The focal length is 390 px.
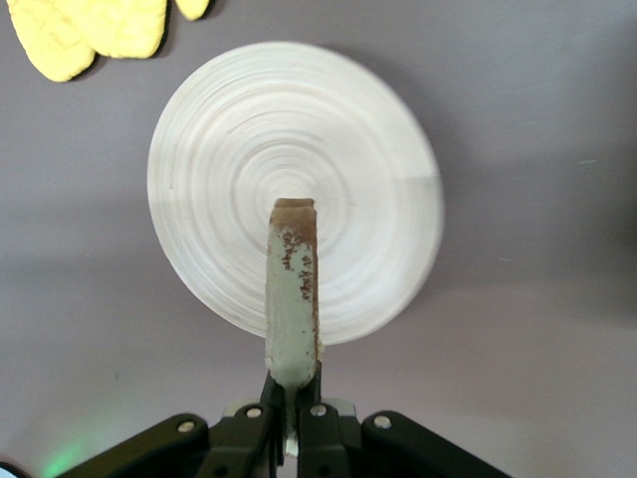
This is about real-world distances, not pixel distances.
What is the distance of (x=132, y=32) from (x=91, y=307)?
0.380 meters

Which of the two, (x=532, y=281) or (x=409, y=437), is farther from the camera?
(x=532, y=281)

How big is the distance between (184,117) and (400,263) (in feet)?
0.840

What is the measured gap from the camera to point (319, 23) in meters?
0.352

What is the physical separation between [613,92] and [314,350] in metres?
0.329

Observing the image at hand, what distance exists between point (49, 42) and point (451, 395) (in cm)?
59.2

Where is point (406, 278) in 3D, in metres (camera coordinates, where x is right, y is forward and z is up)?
(0.082, 0.370, -0.036)

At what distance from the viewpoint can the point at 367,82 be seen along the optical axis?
31.8 centimetres

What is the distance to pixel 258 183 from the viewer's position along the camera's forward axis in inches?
15.96

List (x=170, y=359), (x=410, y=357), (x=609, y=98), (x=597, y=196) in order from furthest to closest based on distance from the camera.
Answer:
(x=170, y=359) → (x=410, y=357) → (x=597, y=196) → (x=609, y=98)

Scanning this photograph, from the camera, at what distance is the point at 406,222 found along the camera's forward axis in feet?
1.174

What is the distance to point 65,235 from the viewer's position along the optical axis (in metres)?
0.521

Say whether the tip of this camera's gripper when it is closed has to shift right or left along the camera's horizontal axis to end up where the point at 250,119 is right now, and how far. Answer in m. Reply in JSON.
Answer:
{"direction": "left", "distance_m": 0.058}

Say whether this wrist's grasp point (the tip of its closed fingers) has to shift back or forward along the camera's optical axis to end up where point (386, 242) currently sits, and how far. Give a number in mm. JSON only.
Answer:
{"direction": "forward", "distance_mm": 211}

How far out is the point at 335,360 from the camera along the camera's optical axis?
0.474m

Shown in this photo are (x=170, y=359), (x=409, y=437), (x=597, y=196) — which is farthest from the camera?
(x=170, y=359)

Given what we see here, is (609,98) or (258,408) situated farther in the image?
(609,98)

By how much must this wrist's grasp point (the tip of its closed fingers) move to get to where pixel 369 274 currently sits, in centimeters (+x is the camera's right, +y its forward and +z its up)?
(6.0, 22.7, 2.6)

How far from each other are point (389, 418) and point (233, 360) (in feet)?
1.459

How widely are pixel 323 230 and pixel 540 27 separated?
25.6 cm

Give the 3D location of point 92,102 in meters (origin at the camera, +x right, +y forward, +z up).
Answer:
(-0.264, 0.441, 0.160)

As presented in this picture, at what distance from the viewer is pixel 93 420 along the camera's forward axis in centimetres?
64.7

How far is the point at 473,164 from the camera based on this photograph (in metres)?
0.357

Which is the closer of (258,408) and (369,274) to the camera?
(258,408)

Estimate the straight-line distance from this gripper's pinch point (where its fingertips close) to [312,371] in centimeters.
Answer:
1.5

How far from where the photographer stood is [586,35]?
302mm

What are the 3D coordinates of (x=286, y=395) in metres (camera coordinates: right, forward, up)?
(-0.013, 0.146, -0.059)
